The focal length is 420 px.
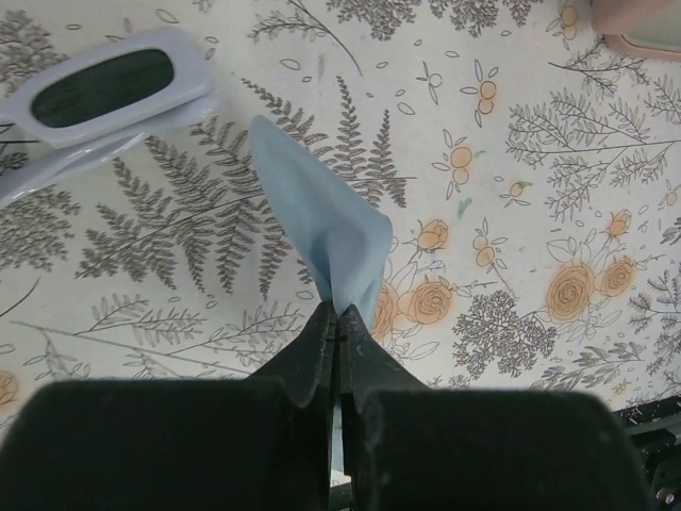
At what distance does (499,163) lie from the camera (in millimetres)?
229

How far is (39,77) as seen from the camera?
14.9cm

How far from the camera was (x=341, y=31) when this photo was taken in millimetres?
185

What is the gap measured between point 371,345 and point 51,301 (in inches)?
5.96

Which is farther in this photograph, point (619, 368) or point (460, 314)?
point (619, 368)

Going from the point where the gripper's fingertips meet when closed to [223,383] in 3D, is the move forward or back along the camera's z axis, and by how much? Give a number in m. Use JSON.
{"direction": "back", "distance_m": 0.115}

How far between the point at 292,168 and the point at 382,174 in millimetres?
75

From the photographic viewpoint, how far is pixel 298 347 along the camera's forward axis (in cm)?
10.1

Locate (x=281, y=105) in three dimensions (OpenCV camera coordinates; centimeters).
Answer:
(-2.7, -6.9, 18.5)

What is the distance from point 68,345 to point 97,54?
0.123 metres

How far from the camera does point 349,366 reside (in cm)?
9.0

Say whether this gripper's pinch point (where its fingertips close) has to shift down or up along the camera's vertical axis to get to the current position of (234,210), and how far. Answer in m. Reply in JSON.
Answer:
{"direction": "up", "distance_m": 0.042}

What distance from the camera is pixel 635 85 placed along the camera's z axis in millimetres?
245

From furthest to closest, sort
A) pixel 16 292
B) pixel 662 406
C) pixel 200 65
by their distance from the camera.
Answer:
pixel 662 406 > pixel 16 292 > pixel 200 65

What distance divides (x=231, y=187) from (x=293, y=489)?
15.4 centimetres

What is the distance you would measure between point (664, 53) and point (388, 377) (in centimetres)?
27.8

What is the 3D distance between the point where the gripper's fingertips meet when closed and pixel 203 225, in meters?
0.080

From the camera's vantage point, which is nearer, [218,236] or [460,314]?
[218,236]

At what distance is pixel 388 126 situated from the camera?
0.668 ft

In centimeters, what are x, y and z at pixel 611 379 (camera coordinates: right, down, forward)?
(20.5, 9.1, 31.2)

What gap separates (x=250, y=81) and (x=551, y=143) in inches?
6.73

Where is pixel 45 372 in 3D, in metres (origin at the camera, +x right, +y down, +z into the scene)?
(-0.133, 0.050, 0.184)

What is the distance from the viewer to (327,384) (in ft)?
0.267

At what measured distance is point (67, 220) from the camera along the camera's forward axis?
171mm

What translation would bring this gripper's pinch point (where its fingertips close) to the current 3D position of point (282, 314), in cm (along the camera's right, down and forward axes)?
(-2.8, 0.9, 6.3)

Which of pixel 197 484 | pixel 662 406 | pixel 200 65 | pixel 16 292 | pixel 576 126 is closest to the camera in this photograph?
pixel 197 484
